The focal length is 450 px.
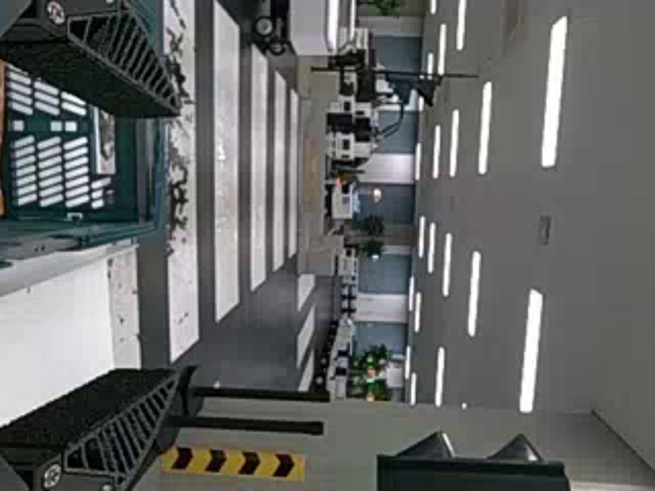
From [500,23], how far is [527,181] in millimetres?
2448

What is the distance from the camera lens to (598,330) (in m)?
2.958

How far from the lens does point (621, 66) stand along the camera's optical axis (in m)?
2.800

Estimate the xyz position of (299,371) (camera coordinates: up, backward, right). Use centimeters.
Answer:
(-208.5, -737.9, -44.9)

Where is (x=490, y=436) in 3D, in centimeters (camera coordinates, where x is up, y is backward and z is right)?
(-118.4, -269.8, 100.7)

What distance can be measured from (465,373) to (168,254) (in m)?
5.466

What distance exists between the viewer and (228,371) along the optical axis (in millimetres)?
3604

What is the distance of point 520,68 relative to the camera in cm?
473.0

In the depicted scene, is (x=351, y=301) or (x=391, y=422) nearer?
(x=391, y=422)

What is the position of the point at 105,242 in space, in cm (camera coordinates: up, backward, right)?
(0.2, -34.9, -17.1)

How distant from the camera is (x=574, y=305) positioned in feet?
10.912

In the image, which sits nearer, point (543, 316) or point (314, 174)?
point (543, 316)

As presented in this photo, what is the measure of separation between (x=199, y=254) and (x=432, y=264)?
8.179m

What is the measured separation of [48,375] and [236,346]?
11.054ft

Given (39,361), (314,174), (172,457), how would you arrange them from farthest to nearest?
1. (314,174)
2. (172,457)
3. (39,361)

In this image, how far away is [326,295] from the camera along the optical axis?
11.046 m

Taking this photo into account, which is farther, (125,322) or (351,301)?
(351,301)

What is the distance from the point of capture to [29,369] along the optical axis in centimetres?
49.2

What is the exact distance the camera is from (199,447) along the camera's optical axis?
253.4 centimetres

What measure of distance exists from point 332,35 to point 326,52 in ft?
0.663

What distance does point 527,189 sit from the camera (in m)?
4.453

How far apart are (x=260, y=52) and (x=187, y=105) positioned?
6.075 ft

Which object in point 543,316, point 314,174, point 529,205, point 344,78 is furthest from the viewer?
point 344,78
